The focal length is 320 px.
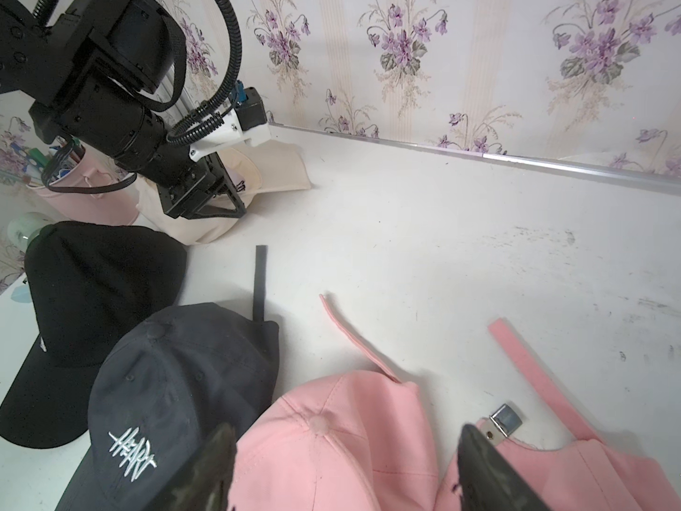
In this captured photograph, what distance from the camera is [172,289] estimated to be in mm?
419

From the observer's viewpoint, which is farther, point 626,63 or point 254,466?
point 626,63

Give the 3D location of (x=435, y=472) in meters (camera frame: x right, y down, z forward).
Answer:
(0.075, 0.161, 0.249)

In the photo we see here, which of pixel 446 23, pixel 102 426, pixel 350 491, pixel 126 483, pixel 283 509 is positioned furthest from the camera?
pixel 446 23

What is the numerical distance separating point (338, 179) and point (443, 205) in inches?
6.63

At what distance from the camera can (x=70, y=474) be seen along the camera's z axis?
33.2 cm

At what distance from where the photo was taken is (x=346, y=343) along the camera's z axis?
1.151ft

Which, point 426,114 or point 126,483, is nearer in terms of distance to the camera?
point 126,483

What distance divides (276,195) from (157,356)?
30.0 centimetres

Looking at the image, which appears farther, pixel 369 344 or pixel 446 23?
pixel 446 23

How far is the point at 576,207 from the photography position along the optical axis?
392 millimetres

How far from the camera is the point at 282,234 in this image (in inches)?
18.22

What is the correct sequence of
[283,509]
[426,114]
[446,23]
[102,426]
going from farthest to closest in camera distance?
[426,114] → [446,23] → [102,426] → [283,509]

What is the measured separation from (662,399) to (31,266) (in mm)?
625

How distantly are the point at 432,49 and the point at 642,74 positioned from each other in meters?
0.240

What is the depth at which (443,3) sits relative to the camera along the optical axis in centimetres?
39.6

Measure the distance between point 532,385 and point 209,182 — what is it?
1.220 feet

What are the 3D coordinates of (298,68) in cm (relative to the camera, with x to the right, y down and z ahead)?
(-7.4, -30.3, 55.6)

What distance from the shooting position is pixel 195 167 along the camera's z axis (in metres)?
0.342

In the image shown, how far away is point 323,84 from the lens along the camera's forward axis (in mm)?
554

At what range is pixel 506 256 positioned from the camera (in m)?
0.373

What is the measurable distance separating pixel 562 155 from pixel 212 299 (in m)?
0.525

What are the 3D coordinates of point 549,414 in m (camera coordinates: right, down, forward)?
(0.184, 0.131, 0.278)
